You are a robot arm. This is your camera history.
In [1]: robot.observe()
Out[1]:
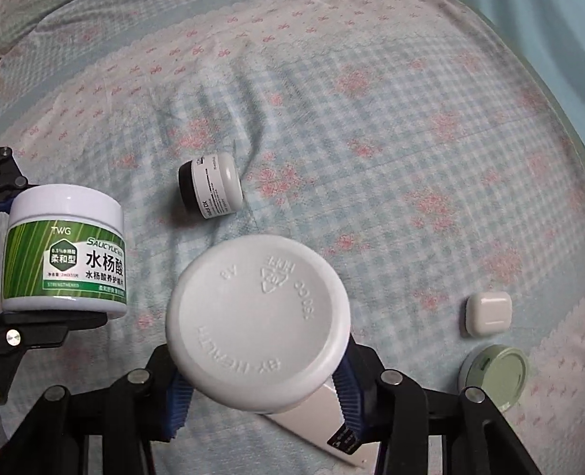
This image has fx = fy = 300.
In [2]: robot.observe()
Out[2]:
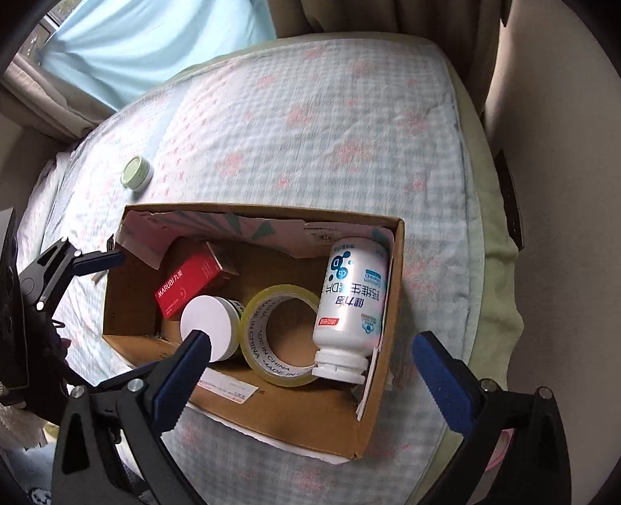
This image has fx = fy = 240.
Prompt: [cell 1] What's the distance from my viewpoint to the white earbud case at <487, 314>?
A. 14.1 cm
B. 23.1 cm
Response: B.

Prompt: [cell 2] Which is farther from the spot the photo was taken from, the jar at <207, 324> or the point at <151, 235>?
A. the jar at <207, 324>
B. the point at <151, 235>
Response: B.

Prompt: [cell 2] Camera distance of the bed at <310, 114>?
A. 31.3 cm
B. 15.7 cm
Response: A.

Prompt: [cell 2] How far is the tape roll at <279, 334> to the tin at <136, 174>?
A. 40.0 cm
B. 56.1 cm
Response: A.

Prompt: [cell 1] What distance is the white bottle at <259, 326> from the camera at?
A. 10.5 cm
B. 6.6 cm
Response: B.

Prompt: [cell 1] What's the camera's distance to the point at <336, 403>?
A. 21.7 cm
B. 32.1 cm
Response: A.

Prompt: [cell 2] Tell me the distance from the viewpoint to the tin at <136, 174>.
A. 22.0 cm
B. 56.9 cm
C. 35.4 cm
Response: C.

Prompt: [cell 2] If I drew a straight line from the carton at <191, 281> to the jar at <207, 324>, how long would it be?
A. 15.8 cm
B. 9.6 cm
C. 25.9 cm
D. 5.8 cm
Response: D.

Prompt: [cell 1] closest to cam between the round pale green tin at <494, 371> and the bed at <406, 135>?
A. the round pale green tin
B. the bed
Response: A.

